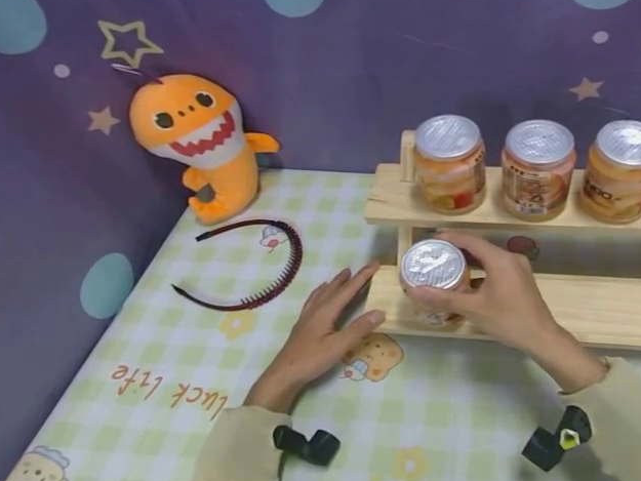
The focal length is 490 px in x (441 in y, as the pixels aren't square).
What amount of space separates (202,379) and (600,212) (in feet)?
1.497

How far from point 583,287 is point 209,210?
0.483 m

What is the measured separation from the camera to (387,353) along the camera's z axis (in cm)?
54.5

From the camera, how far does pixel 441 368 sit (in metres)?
0.517

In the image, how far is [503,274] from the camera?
375mm

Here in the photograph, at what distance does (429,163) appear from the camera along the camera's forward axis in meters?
0.412

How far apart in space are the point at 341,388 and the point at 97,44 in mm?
495

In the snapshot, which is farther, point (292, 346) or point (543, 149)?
point (292, 346)

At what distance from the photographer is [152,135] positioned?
25.05 inches

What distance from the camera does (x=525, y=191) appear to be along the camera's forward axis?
39.7 centimetres

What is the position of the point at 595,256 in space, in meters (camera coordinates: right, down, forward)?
(0.325, 0.027, 0.533)

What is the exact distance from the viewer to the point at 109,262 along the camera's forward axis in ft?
2.208

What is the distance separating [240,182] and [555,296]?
1.433ft

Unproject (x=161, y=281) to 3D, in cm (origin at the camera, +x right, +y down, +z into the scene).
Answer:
(-18.4, 5.3, 68.7)

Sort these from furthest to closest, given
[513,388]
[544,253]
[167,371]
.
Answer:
[167,371]
[544,253]
[513,388]

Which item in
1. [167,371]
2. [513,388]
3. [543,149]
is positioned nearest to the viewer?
[543,149]

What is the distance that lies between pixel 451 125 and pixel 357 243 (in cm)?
26.8

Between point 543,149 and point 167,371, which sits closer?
point 543,149

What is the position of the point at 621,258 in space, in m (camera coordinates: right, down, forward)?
(0.354, 0.029, 0.523)

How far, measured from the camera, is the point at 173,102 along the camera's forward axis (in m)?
0.620

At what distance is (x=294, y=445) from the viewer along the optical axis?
48.7cm

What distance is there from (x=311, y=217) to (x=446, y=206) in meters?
0.271

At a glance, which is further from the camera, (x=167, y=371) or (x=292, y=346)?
(x=167, y=371)
